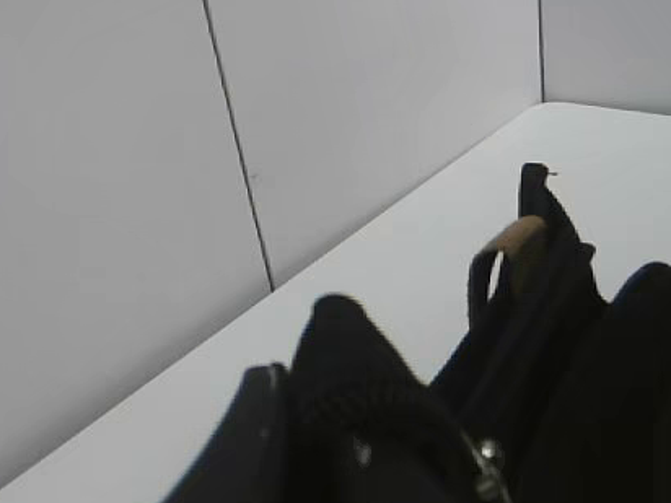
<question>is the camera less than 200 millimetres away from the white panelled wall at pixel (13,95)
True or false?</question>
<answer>false</answer>
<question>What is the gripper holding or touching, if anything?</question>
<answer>It's too dark to tell</answer>
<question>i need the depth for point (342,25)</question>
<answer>I'd estimate 576 millimetres.</answer>
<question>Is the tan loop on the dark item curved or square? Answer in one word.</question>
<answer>Curved</answer>
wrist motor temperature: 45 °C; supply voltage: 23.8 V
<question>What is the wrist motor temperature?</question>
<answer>45 °C</answer>
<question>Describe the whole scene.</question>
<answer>A pale, smooth surface meets light grey panels that are divided by thin dark lines. Dark, black-looking shapes fill the lower part of the view, with a tan loop on one of them and a few shiny spots near the bottom.</answer>
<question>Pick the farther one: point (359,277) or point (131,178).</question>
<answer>The more distant is point (359,277).</answer>
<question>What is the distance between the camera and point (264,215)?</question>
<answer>Depth: 573 millimetres.</answer>
